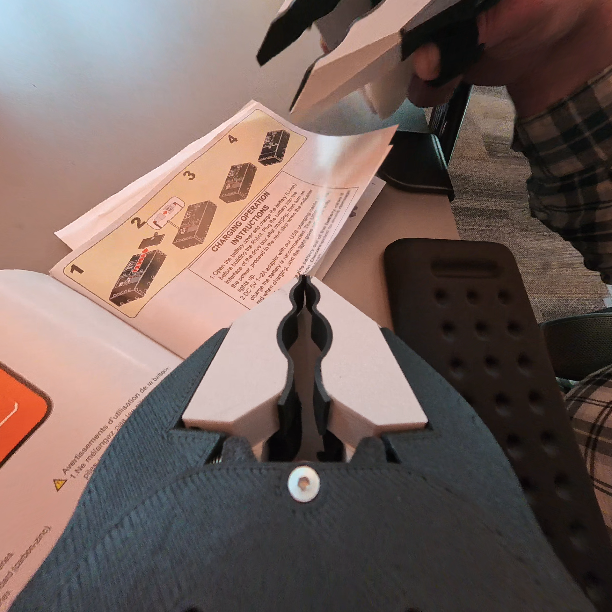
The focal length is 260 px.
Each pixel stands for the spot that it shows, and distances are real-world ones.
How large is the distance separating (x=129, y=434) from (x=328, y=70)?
18.3cm

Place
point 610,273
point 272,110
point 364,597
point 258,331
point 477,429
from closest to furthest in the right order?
point 364,597 < point 477,429 < point 258,331 < point 272,110 < point 610,273

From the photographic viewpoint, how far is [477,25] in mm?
132

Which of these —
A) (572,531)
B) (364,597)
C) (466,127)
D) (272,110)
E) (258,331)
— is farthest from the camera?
(466,127)

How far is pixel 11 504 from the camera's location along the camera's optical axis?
96mm

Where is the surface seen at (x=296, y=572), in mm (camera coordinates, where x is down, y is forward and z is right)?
(41, 39, -1)

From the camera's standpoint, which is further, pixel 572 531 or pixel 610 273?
pixel 610 273

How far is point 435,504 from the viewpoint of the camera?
0.046 metres

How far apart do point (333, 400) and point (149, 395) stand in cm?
5.0

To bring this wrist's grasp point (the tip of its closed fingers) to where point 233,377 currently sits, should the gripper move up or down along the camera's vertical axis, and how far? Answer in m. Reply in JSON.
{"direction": "down", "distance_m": 0.037}

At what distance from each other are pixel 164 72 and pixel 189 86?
0.021 metres

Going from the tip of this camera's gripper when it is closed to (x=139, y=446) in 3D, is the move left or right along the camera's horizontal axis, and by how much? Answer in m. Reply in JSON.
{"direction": "left", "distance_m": 0.038}

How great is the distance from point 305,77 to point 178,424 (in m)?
0.178

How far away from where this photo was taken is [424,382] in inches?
2.93

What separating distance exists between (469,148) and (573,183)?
1.503m

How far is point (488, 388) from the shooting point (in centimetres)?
15.0

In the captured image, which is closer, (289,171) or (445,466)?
(445,466)

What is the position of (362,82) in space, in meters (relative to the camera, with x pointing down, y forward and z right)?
(-0.124, 0.142, 0.031)

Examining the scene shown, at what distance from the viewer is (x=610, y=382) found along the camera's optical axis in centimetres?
25.0

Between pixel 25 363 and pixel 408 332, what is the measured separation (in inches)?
7.29

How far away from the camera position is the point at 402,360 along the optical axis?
0.082 meters

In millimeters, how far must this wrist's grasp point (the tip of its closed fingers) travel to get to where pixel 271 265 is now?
30

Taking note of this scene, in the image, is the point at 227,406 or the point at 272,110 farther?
the point at 272,110

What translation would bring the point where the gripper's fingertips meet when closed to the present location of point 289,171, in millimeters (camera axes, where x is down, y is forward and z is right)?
(-86, 41, -13)

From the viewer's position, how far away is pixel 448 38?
0.131 metres

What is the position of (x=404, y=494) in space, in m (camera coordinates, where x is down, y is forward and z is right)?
(0.035, 0.048, 0.018)

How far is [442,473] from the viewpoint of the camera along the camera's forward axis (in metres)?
0.054
